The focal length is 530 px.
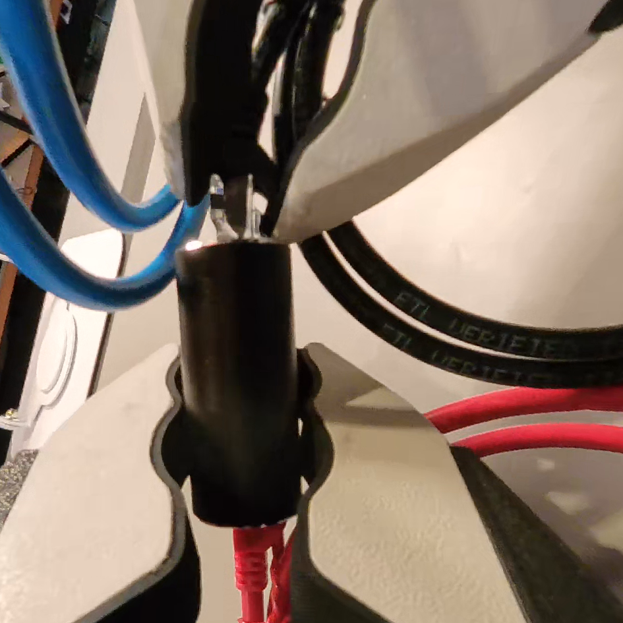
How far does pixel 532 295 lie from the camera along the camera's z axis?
0.559 feet

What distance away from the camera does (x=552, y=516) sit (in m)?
0.145

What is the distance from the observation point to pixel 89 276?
83mm

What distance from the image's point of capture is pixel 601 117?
174 millimetres

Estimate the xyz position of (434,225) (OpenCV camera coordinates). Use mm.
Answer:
(41, -28, 204)

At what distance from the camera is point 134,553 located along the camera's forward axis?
67 millimetres

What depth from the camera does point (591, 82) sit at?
0.593 ft

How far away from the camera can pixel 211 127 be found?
0.094m

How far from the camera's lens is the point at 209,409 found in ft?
0.304

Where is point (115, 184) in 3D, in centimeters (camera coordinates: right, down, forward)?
(-17.1, -10.4, 45.6)

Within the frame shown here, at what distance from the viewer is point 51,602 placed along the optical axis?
0.058 metres
